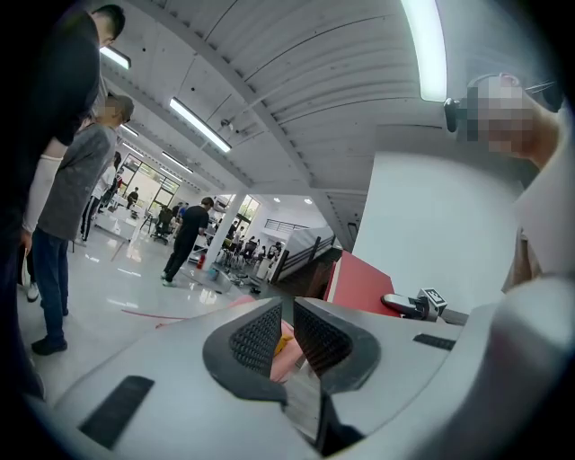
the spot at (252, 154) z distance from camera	2.52m
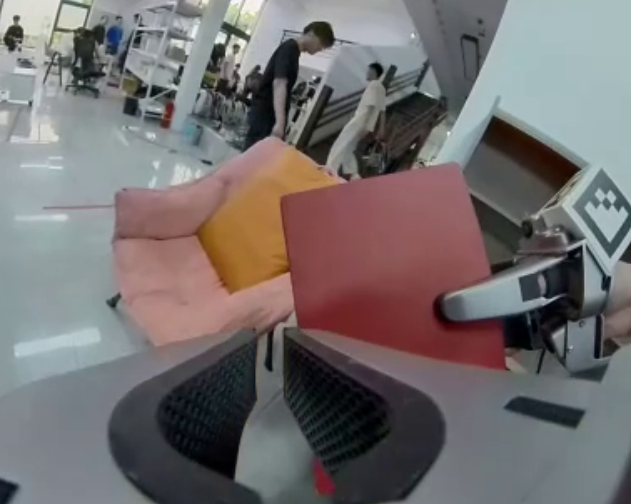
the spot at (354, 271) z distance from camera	0.22m
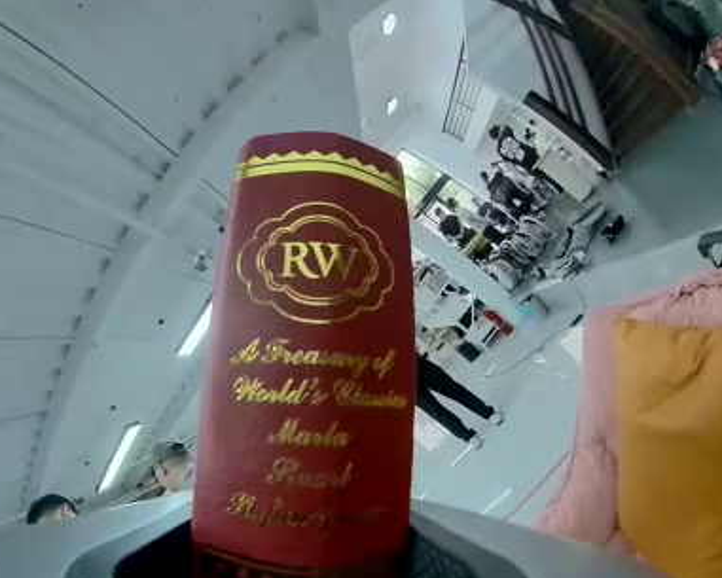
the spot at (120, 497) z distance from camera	2.54m
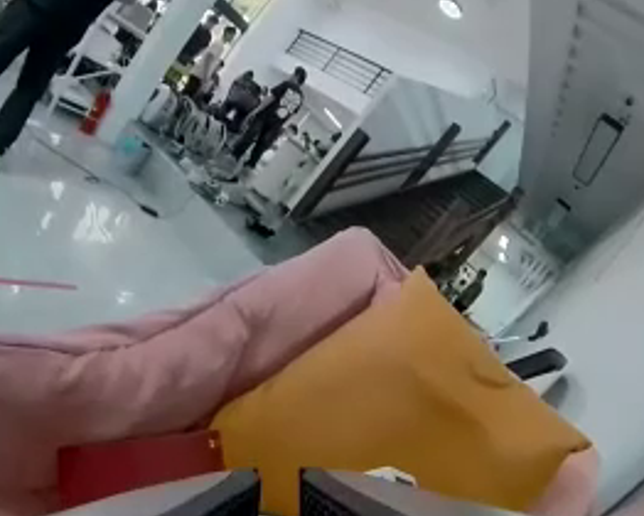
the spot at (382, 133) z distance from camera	4.33m
